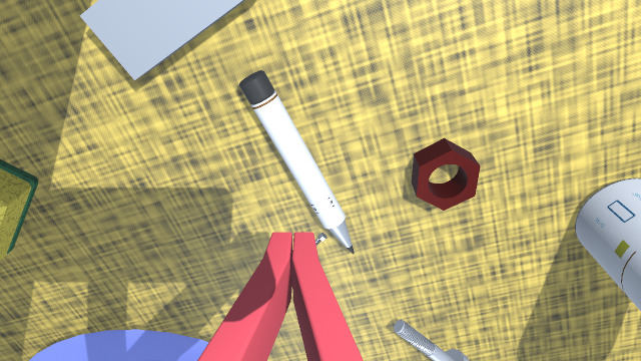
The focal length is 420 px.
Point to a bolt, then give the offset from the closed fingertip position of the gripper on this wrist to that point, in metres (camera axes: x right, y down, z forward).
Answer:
(427, 344), offset (0.085, 0.083, 0.119)

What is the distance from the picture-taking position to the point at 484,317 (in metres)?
0.29

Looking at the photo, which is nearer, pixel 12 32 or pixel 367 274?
pixel 12 32

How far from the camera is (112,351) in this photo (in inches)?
11.89

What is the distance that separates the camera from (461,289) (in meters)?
0.28

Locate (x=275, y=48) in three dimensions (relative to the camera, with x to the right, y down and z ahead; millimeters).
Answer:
(-22, -66, 210)

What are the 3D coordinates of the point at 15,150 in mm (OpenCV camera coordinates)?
(-176, -17, 240)

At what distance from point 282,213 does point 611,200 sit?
0.19 metres

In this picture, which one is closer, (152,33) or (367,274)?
(152,33)

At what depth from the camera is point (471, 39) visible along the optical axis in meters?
0.21

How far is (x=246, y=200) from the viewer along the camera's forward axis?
0.827 ft

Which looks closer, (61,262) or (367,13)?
(367,13)

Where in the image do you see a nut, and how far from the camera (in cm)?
[454,186], 23.6 cm

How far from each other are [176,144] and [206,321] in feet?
0.46

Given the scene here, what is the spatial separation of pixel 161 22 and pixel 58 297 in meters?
0.22

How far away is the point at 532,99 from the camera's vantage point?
220 mm

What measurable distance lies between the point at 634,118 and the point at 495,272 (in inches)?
4.70

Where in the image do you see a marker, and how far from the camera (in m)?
(295,153), 0.221 m

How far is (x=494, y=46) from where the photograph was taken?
8.16 inches

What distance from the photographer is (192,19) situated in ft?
0.60
